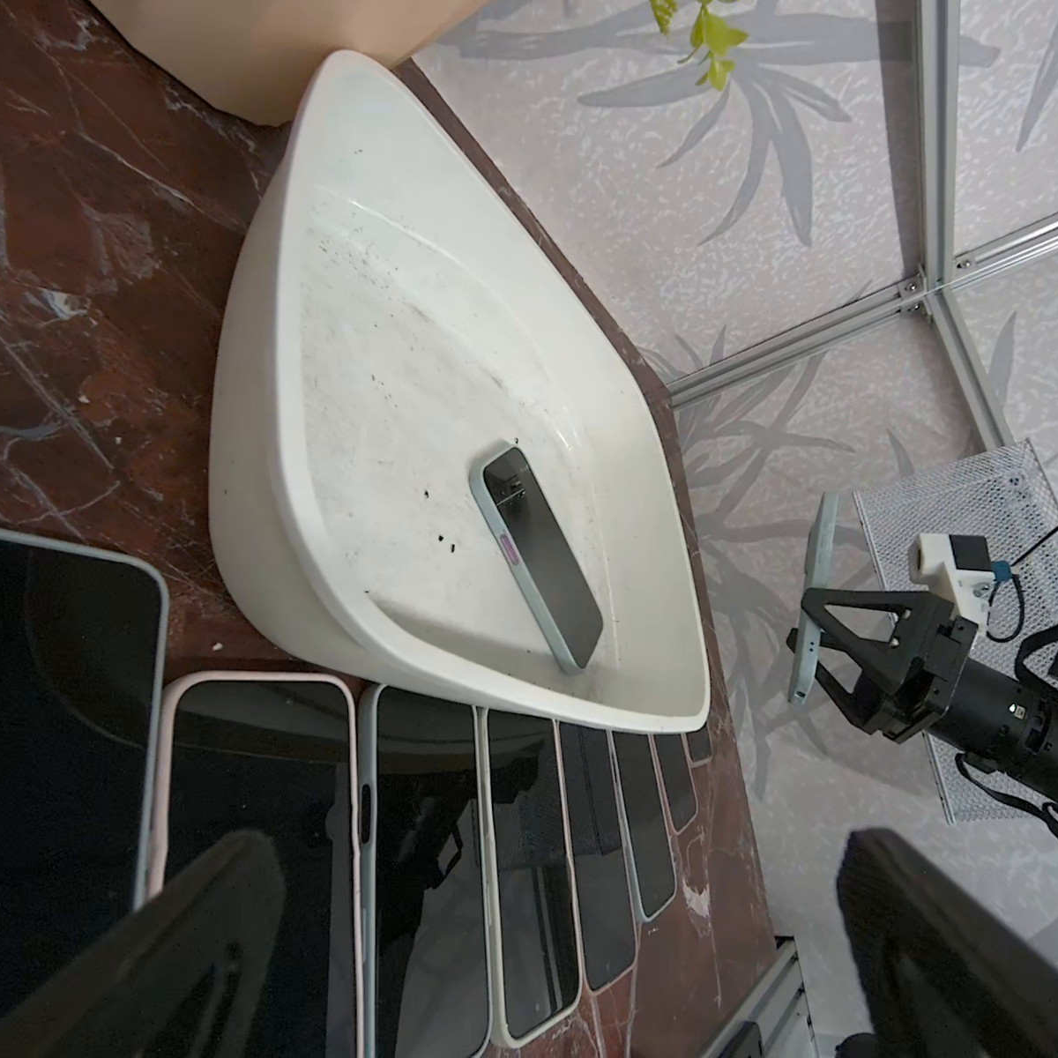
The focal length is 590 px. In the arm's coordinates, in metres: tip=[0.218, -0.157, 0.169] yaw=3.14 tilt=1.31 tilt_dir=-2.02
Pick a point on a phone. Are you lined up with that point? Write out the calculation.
Phone: at (510, 497)
Going straight down, the gripper lands at: (84, 900)
Error right in the image ≈ 0.164 m
Error up in the image ≈ 0.225 m
Image right, in the arm's axes = (cos(yaw), sin(yaw)) = (cos(3.14), sin(3.14)) = (-1.000, 0.002)
Image up, in the arm's axes = (-sin(yaw), cos(yaw)) = (-0.002, -1.000)
Move = error right · image right + error up · image up = 0.164 · (-1.000, 0.002) + 0.225 · (-0.002, -1.000) = (-0.164, -0.225) m
Goal = tip + move = (0.218, -0.157) + (-0.164, -0.225) = (0.054, -0.382) m
Distance to move = √((-0.164)² + (-0.225)²) = 0.278 m
Lined up (within 0.02 m)? 0.278 ≥ 0.02, so no
